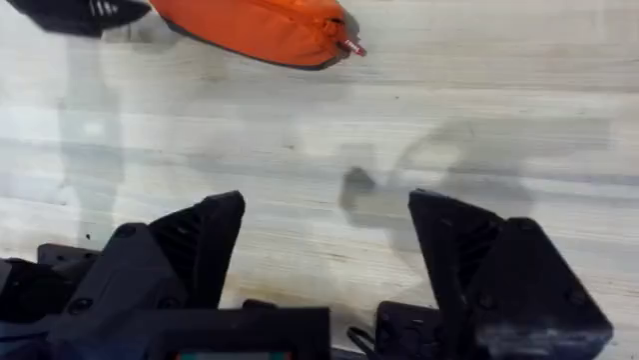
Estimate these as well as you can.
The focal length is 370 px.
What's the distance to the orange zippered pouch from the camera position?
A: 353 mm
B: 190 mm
A

